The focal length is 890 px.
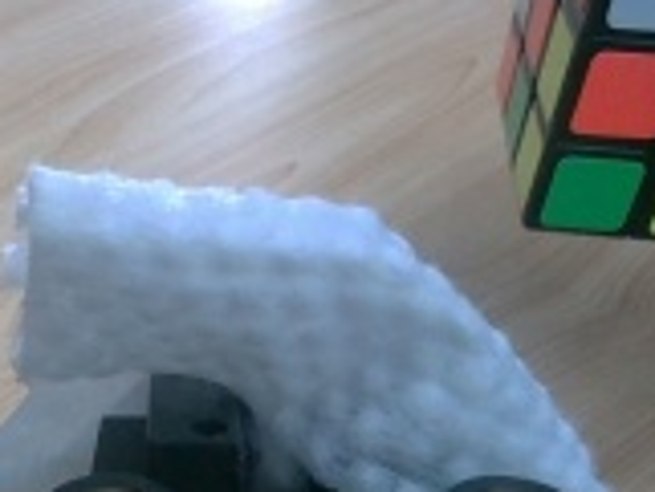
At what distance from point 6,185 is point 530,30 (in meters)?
0.17

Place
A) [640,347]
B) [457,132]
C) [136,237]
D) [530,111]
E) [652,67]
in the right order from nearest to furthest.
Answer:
[136,237] < [652,67] < [530,111] < [640,347] < [457,132]

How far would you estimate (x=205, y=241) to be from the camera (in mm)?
85

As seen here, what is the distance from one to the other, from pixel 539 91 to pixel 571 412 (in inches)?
4.05

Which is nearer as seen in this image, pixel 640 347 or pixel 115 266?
pixel 115 266

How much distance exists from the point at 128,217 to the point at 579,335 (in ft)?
0.65

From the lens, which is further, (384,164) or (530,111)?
(384,164)

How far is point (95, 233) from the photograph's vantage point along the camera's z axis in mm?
83

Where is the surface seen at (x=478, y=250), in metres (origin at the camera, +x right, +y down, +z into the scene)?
(0.044, 0.002, 0.281)

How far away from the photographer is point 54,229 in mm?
83

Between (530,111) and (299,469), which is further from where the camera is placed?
(530,111)

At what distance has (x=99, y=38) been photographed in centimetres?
34.0

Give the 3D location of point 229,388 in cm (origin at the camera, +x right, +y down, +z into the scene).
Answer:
(-1.0, 1.4, 8.9)

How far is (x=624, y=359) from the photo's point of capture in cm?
25.6

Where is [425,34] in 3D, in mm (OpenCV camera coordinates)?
(36, -82, 368)

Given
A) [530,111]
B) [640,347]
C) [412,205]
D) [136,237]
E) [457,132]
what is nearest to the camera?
[136,237]

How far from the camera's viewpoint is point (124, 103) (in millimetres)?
312

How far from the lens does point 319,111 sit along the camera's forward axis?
1.055 ft

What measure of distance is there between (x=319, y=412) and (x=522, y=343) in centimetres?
17.9

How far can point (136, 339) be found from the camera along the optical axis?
87 mm

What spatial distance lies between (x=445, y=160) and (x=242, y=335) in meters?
0.23

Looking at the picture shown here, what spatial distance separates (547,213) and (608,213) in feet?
0.03

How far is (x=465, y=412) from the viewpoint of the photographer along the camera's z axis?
3.33 inches
